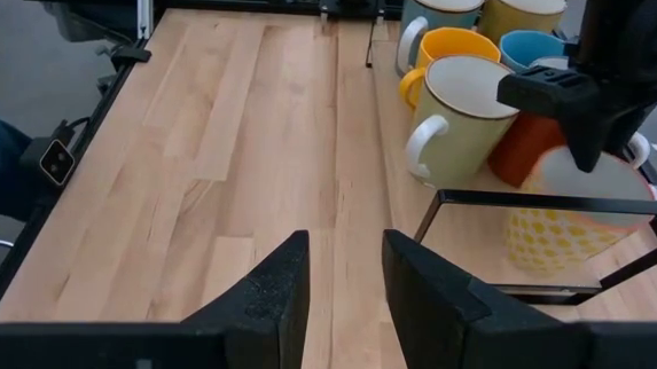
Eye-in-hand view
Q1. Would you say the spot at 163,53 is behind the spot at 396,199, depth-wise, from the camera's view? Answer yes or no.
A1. Yes

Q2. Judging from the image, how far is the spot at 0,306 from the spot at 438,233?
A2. 45.4 cm

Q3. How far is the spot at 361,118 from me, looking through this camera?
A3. 56.0 cm

